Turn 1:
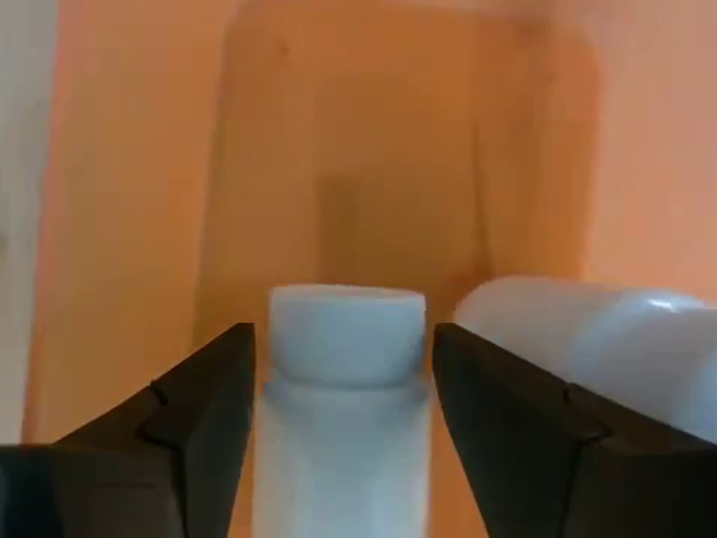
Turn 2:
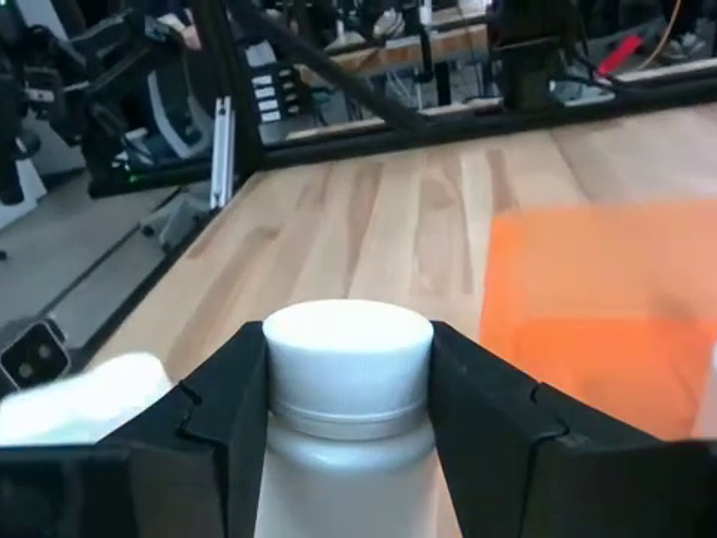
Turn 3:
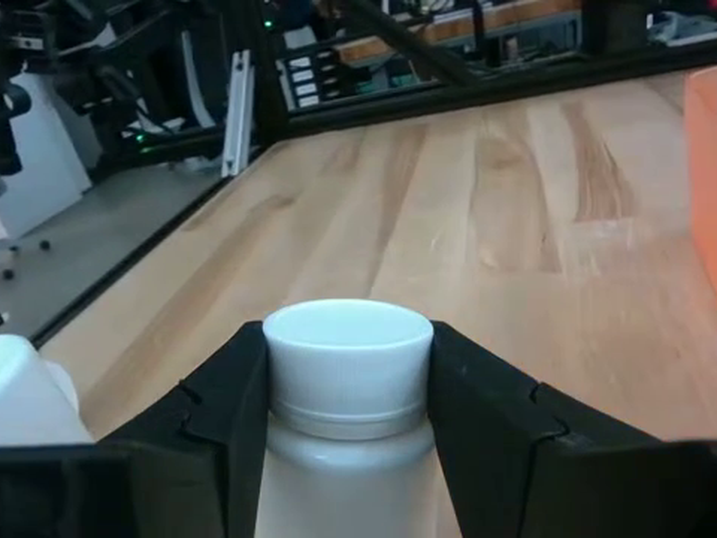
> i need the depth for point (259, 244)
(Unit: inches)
13.0
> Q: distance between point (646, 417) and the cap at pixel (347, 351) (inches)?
4.6
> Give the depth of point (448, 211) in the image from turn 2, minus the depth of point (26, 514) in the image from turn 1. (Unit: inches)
16.6
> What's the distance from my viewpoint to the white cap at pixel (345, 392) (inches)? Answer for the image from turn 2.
3.6
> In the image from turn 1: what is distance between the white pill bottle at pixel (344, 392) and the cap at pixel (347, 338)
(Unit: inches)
0.4
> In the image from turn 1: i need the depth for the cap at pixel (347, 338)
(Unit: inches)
4.0
